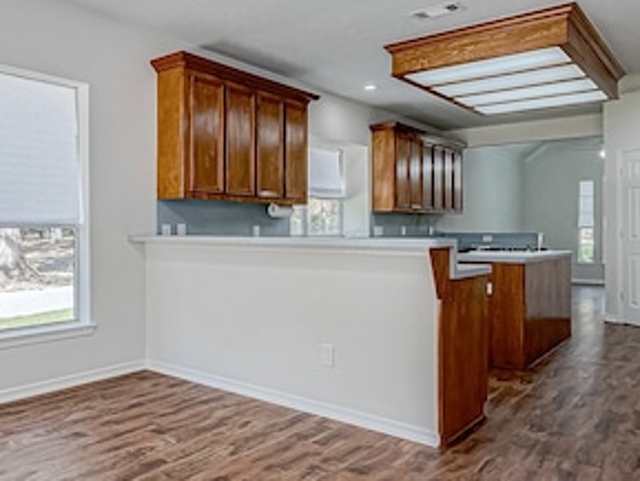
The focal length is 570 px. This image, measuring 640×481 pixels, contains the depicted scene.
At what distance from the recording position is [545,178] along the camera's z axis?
1346 cm

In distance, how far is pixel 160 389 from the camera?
4.08 meters

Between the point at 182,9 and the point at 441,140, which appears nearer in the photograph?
the point at 182,9

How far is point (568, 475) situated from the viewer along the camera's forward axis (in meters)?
3.10

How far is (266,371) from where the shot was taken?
4.02 metres

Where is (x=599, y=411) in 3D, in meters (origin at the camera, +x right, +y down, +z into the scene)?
(1.73, 1.10, 4.20)

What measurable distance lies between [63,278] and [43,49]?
1662mm

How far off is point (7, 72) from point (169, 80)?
4.37ft

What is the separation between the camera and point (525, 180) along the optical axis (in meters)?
13.7

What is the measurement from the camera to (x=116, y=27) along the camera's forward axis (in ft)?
14.0

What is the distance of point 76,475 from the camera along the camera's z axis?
2.60 metres

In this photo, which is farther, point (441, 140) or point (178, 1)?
point (441, 140)

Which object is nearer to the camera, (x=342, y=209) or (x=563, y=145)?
(x=342, y=209)

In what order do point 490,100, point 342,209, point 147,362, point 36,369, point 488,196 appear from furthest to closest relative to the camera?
1. point 488,196
2. point 342,209
3. point 490,100
4. point 147,362
5. point 36,369

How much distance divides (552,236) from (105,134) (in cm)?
1120

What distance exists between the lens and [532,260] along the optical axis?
5.45 meters

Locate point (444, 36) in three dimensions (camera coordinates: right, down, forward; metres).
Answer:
(0.90, -1.59, 4.71)

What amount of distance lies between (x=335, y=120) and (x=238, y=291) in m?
3.54

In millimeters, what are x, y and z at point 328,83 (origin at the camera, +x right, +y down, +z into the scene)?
(30, -1774, 6570)

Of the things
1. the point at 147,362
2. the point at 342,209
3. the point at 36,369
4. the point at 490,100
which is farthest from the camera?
the point at 342,209

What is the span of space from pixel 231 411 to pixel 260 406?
8.6 inches

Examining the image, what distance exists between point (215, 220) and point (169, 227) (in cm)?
58

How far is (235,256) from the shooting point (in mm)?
4158
